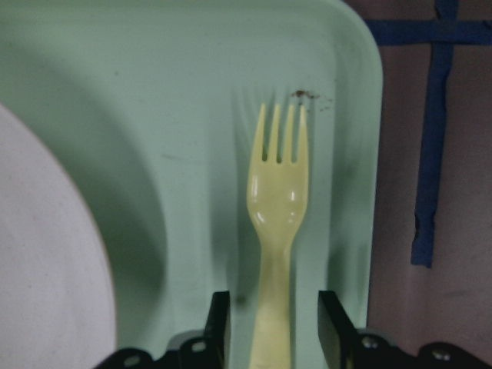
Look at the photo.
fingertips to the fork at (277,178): 2.4 in
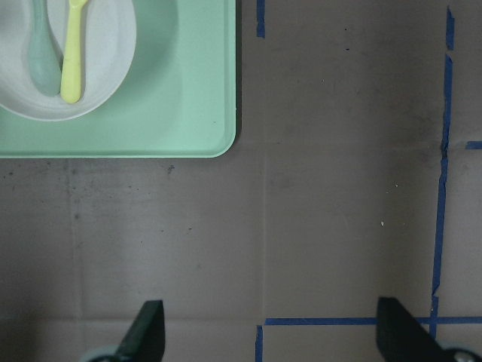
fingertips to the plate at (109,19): 15.9 in
